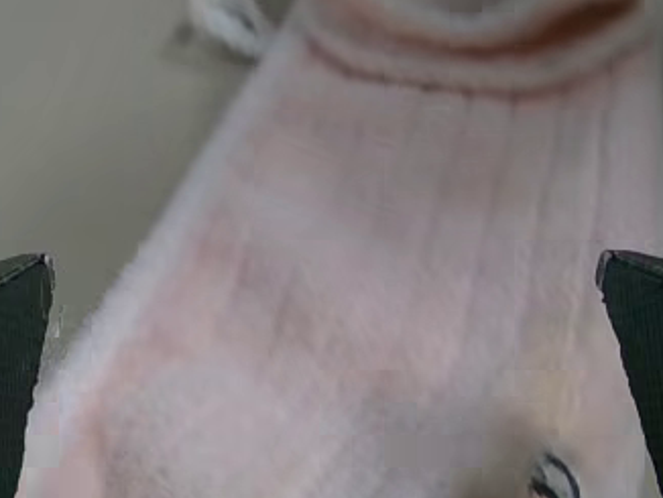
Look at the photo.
**Question:** How far back from the lens is the point at (121, 381)?
**Answer:** 6.1 inches

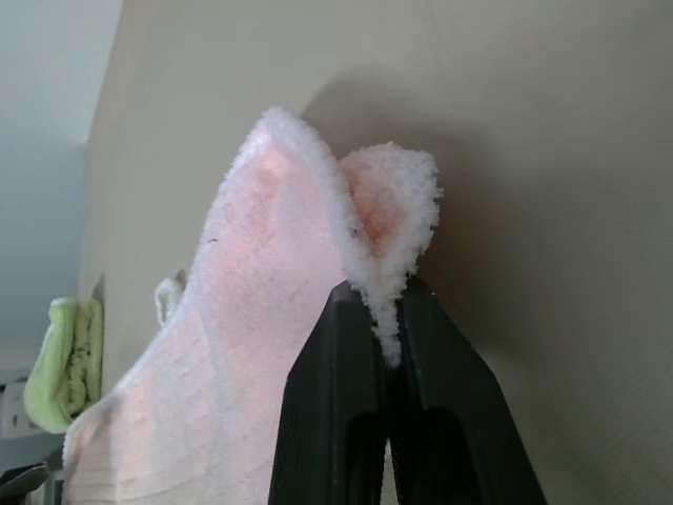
**Question:** How far back from the lens is the point at (522, 31)?
**Answer:** 3.6 inches

